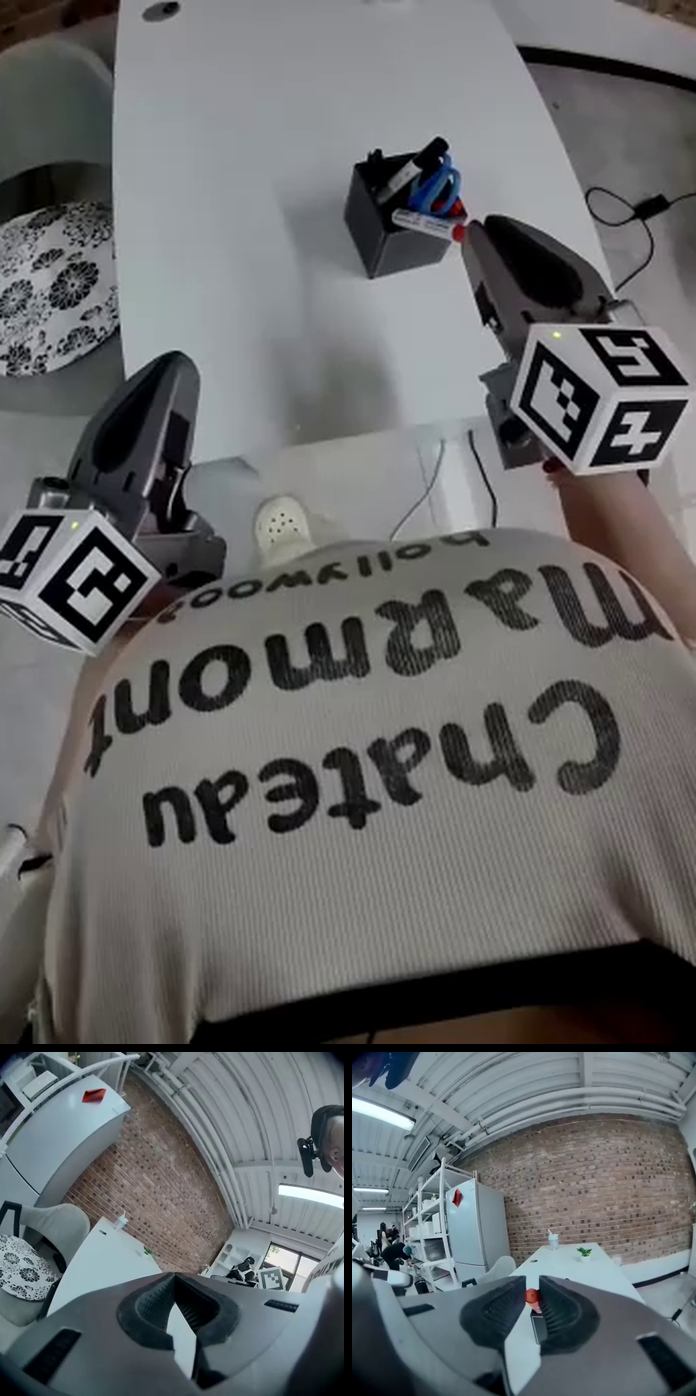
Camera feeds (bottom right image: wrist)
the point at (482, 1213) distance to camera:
3.3 feet
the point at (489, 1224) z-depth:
3.7 feet
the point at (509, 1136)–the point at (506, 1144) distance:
0.5 feet
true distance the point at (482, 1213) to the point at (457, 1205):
1.0 feet
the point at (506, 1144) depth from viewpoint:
4.9 feet
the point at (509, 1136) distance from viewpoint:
4.8 feet
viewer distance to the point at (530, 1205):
4.6 feet
